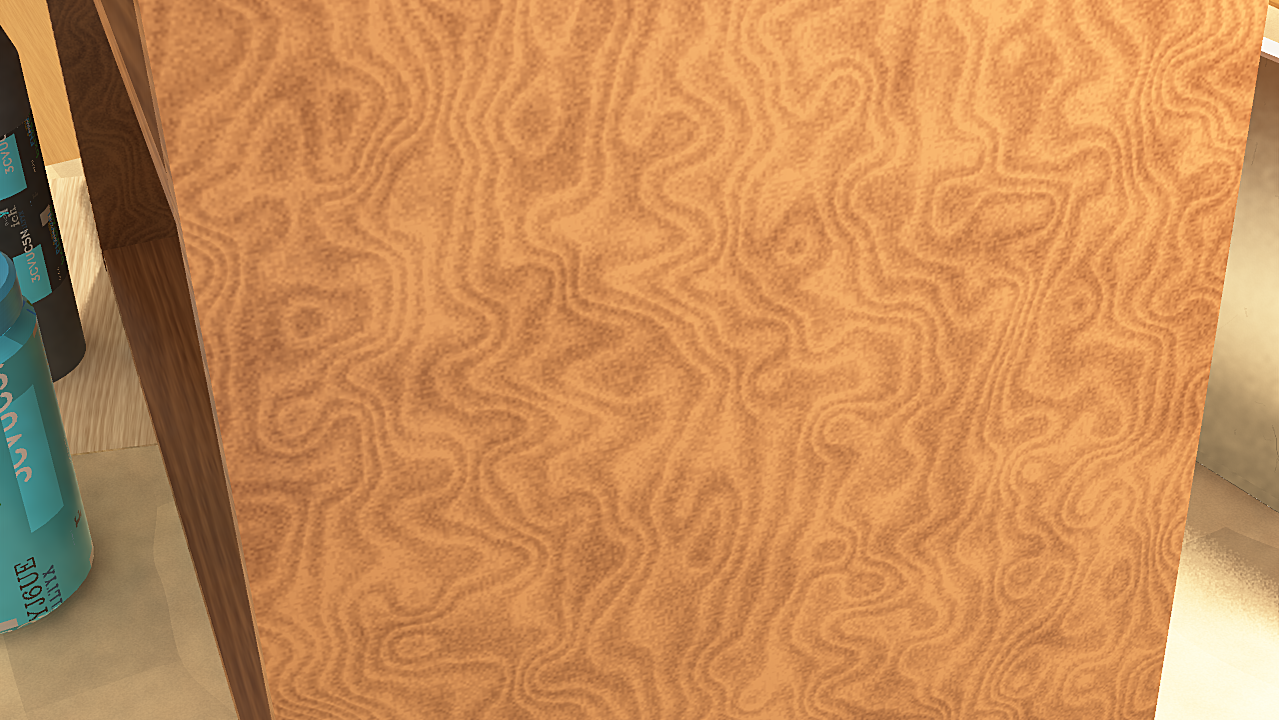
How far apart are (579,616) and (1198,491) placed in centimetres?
35.4

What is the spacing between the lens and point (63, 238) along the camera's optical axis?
0.906 meters

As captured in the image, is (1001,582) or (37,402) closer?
(1001,582)

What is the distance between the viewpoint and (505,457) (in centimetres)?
40.9

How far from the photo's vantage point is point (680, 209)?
392 mm

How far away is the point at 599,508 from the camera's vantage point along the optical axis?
426 mm

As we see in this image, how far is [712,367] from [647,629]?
0.239 feet

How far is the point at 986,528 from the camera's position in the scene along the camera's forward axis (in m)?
0.476

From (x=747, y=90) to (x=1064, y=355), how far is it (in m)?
0.120

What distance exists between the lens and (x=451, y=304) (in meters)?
0.384

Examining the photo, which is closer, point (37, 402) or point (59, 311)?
point (37, 402)

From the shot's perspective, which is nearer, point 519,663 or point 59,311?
point 519,663

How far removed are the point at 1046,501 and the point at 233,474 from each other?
0.688 feet

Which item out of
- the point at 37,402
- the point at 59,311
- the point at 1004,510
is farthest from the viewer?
the point at 59,311

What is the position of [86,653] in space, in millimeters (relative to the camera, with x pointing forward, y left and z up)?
(657, 193, -103)

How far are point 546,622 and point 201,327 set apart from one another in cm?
11.7

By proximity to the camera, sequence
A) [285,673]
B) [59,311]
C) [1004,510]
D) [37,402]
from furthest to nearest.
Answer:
[59,311] > [37,402] > [1004,510] > [285,673]

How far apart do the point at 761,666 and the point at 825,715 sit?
0.098 feet

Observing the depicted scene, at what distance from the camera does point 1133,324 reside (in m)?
0.458

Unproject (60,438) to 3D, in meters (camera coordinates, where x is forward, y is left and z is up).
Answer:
(0.657, 0.203, -0.027)

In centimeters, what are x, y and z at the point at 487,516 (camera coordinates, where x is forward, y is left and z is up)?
(41.5, 3.4, -3.5)

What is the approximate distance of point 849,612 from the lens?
0.473 metres

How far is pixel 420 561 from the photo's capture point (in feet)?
1.360
